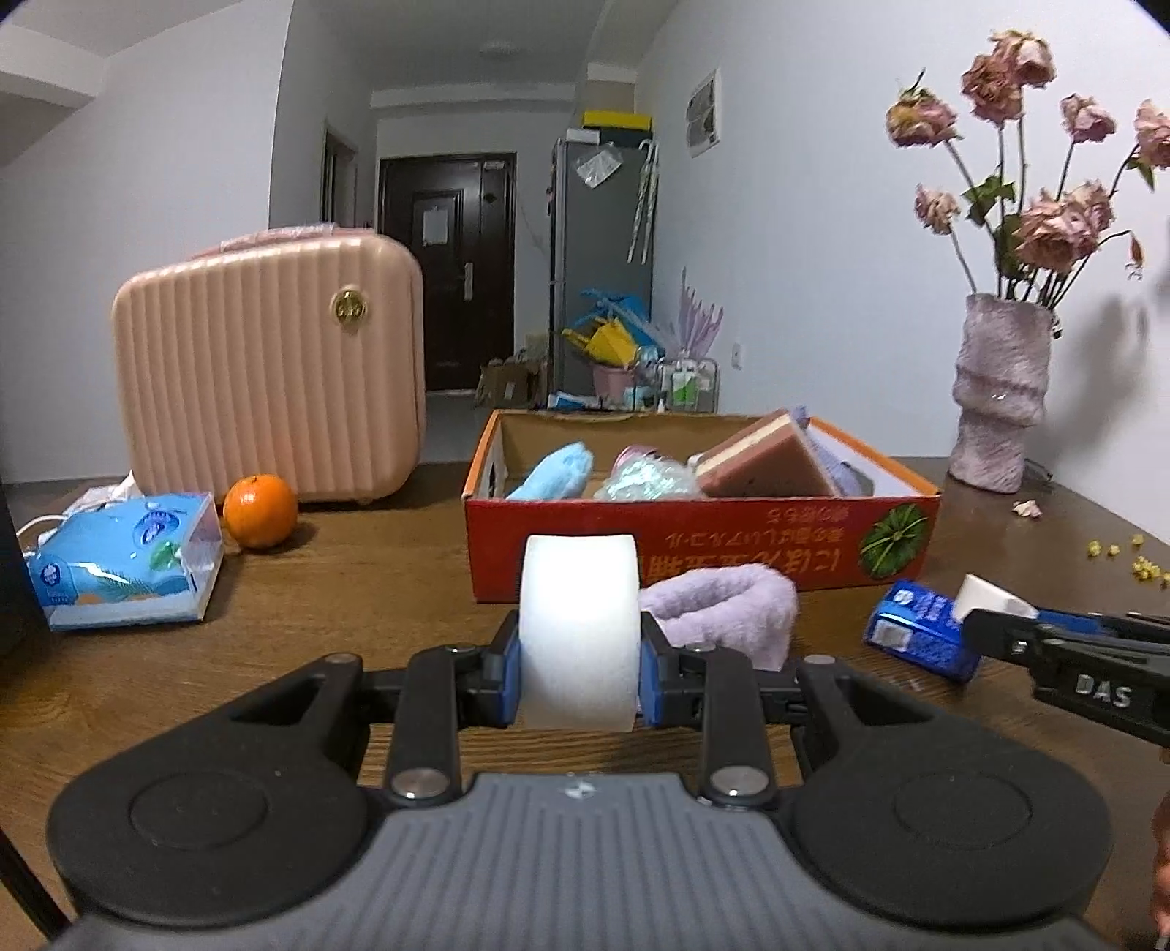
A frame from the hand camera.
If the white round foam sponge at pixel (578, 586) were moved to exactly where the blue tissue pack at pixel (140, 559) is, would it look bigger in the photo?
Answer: No.
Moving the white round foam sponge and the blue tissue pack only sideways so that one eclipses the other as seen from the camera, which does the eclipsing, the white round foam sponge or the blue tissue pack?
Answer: The white round foam sponge.
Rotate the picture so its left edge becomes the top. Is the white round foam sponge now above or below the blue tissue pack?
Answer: Below.
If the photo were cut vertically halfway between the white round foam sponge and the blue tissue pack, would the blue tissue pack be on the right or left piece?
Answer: Left.
